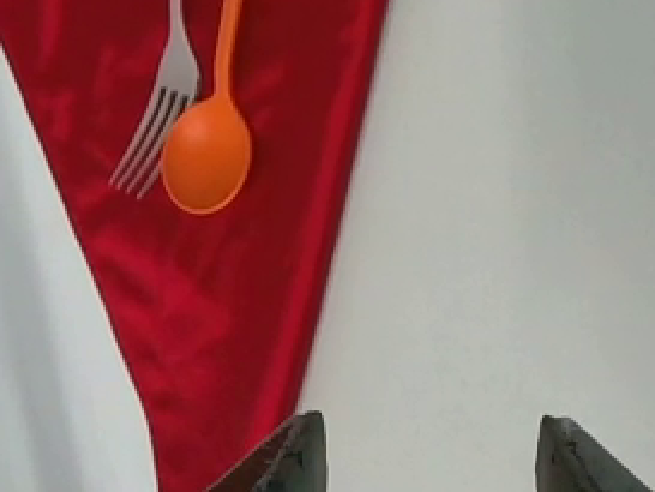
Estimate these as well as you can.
**Depth reading at the napkin located at (308,109)? Round it. Use a full sentence.**
From the lens, the napkin located at (308,109) is about 0.34 m away.

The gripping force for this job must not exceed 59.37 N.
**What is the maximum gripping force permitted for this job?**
The maximum permitted gripping force is 59.37 N.

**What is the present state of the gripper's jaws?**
The gripper is open.

**Say the depth of the spot at (181,202). Round it. Use a full sentence.**
The distance between the lens and the spot at (181,202) is 0.38 m.

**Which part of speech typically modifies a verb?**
An adverb

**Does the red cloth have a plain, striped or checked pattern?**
Plain

**Range to the spot at (80,358)? Round it. Use a full sentence.**
The estimated depth of the spot at (80,358) from the camera is 0.50 m.

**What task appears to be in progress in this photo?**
The robot appears to be handling or arranging a fork and a spoon on a red cloth.

